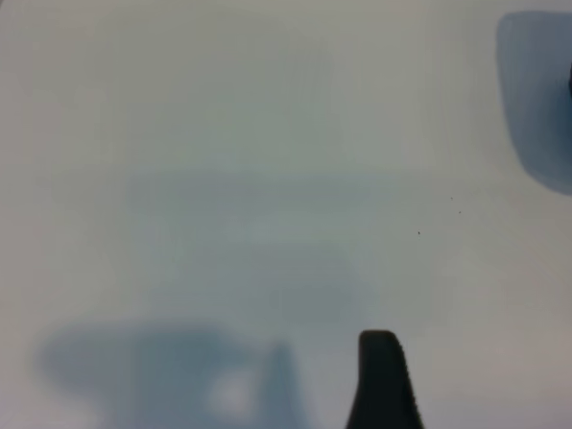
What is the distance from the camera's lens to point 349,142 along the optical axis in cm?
36.5

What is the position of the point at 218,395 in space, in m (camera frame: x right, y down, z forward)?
(-0.037, 0.100, 0.278)

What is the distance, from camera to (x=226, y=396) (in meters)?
0.278

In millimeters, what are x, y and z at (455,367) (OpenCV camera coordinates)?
(97, 87, 289)

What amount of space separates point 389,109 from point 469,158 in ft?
0.231

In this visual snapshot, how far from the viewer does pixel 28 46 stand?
404 millimetres

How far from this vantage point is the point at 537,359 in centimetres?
29.3

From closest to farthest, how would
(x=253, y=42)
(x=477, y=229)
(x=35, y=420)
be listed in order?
(x=35, y=420) → (x=477, y=229) → (x=253, y=42)

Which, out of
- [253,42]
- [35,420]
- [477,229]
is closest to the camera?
[35,420]

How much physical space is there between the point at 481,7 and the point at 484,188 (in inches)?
7.74

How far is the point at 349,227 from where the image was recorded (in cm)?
33.1

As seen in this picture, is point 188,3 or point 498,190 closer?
point 498,190

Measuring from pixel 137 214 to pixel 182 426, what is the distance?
5.35 inches

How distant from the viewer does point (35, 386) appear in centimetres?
27.8

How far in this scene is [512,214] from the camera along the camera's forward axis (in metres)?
0.339

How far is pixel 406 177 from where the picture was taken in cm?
35.2

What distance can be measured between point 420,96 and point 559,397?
8.92 inches

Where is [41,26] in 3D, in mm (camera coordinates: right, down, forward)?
(-206, -159, 415)

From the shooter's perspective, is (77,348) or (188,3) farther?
(188,3)

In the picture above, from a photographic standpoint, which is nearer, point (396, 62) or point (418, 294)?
point (418, 294)

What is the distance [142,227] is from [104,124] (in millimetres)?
95

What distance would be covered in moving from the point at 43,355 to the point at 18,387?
1.9 centimetres

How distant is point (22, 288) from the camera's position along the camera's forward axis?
305mm
